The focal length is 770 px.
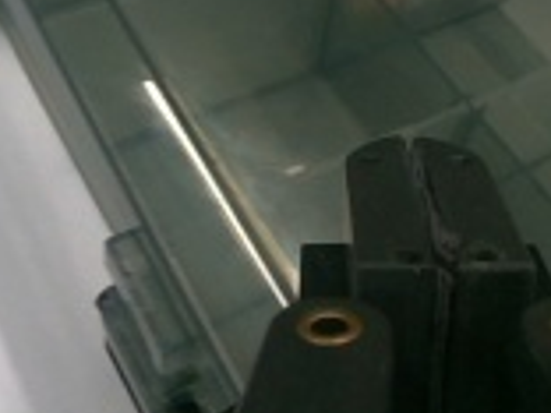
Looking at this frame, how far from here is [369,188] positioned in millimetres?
94

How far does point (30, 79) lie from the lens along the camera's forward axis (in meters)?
0.188

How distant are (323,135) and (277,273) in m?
0.092

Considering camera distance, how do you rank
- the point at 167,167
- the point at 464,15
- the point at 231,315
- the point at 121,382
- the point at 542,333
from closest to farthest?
the point at 542,333, the point at 231,315, the point at 167,167, the point at 121,382, the point at 464,15

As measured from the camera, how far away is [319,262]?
87mm

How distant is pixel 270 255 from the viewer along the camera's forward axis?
10.0 centimetres

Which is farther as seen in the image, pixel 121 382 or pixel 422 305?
pixel 121 382

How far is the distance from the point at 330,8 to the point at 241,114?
0.109 feet

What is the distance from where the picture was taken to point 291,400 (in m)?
0.063

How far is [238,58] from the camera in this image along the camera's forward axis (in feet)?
0.577

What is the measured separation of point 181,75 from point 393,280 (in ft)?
0.343

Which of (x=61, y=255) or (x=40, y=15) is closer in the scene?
(x=40, y=15)

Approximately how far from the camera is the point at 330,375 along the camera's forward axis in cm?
6.5

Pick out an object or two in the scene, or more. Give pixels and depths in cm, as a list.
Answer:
- box lid (301,33): 17.8 cm

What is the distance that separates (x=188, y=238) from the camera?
0.397 feet

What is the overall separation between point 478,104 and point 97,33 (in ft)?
0.231

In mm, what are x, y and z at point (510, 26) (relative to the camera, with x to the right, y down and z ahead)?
(67, -51, 210)

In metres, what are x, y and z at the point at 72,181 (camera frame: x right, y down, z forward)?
(-0.045, -0.006, 0.175)
